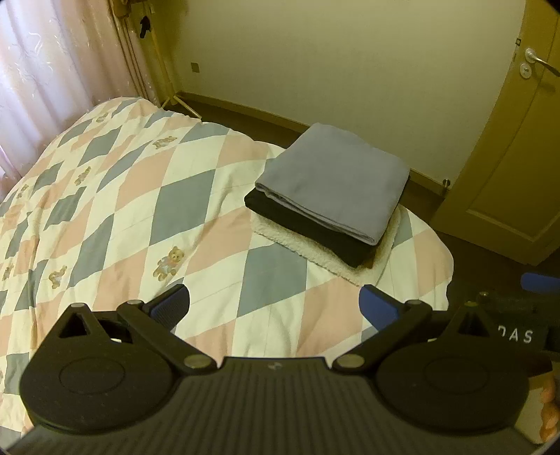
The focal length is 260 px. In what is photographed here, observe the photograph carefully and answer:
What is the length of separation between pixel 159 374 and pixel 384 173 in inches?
17.58

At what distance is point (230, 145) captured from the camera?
66.5cm

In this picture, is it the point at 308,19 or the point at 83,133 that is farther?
the point at 308,19

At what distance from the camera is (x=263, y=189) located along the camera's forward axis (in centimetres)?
44.2

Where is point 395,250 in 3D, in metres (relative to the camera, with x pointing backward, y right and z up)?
(-0.506, 0.253, -0.056)

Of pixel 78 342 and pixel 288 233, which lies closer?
pixel 78 342

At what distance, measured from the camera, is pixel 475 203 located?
3.127 ft

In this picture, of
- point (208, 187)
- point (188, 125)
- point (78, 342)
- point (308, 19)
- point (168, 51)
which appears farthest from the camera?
point (168, 51)

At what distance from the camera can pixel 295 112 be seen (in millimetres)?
1580

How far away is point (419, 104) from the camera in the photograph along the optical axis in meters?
1.064

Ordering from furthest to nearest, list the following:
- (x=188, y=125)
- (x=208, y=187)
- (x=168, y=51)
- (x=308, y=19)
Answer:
(x=168, y=51), (x=308, y=19), (x=188, y=125), (x=208, y=187)

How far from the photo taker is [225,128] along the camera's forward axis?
0.733m

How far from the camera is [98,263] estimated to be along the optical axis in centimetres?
51.6

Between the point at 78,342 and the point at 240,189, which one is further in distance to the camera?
the point at 240,189

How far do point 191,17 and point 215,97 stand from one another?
27.39 inches

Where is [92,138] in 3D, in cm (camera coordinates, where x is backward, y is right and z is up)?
(-80.9, -72.0, 33.7)

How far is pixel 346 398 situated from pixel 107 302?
58.2cm

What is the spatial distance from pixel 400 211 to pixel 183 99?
2.102 meters

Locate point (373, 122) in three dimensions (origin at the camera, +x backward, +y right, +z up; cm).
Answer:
(-131.1, 54.7, 56.2)

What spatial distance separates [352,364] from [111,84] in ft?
6.695

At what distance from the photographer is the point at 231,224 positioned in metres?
0.572

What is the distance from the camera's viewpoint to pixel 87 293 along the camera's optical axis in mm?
477

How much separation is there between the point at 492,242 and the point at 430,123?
0.716 metres
